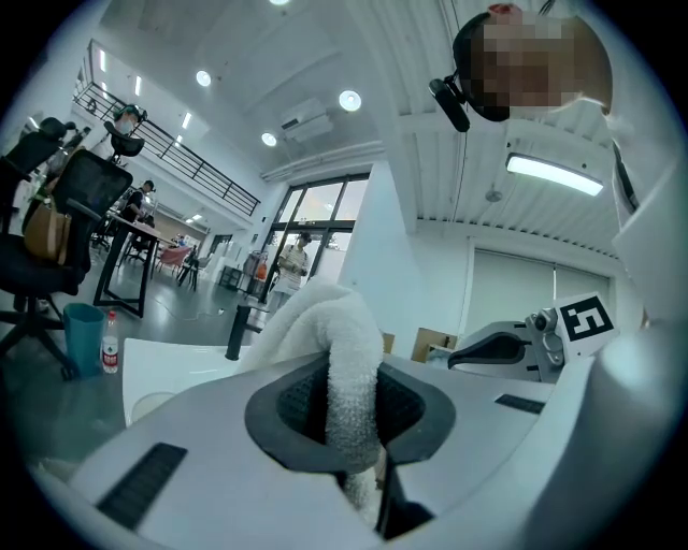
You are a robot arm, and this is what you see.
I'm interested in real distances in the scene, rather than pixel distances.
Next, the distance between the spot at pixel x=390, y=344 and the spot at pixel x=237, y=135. A straight line from the spot at pixel x=390, y=344 to the spot at pixel x=237, y=135 would be 8.218 meters long.
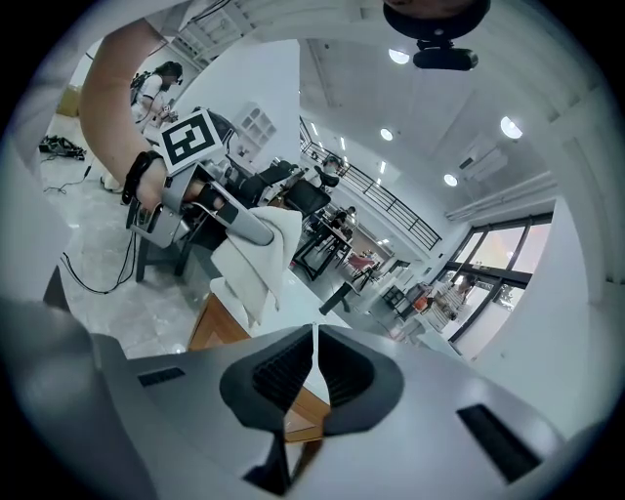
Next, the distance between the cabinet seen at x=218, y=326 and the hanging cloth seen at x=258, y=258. A straight line from the cabinet seen at x=218, y=326 to the hanging cloth seen at x=258, y=258 would be 0.371 meters long.
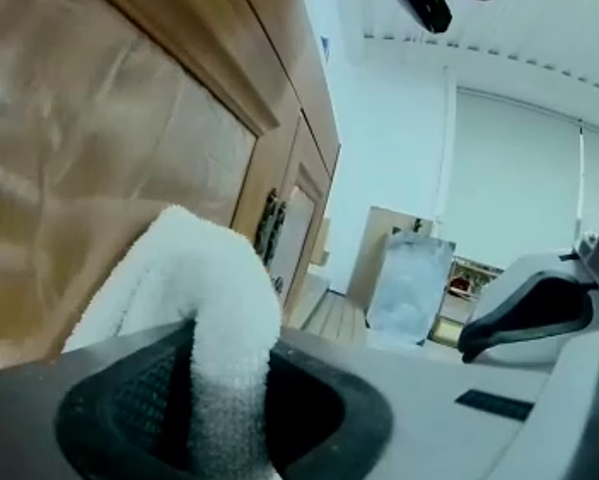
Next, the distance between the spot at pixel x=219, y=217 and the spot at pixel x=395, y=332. A straight line from the spot at pixel x=219, y=217 to the spot at pixel x=395, y=332 would be 2.429 meters long.
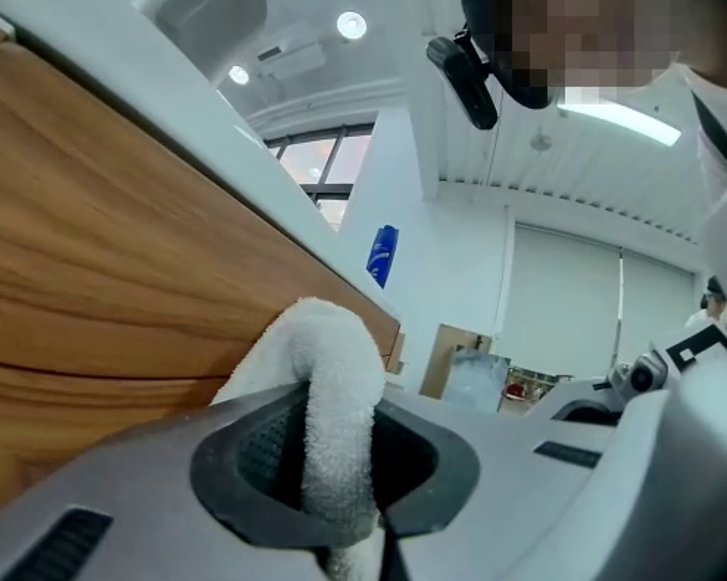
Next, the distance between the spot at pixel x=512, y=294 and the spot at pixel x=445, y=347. A straight line from the spot at pixel x=512, y=294 to the spot at pixel x=445, y=347 would be 1.176 meters long.
